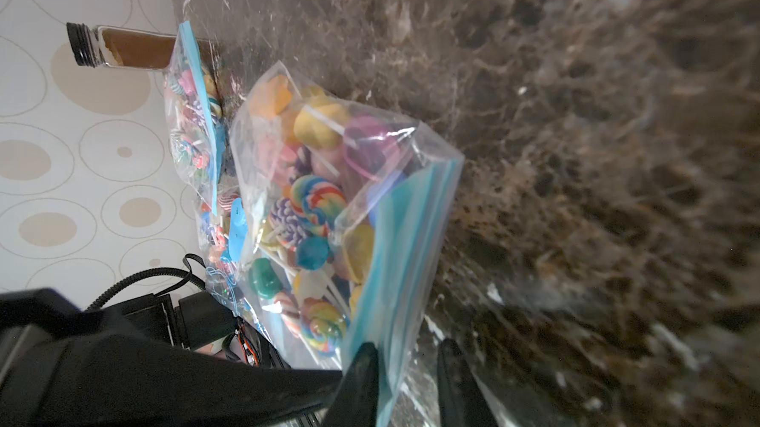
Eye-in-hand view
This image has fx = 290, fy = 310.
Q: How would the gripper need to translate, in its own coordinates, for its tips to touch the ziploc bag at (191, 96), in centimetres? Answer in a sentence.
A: For the jaws to reach the ziploc bag at (191, 96), they need to travel 20.8 centimetres left, 4.3 centimetres up and 21.8 centimetres forward.
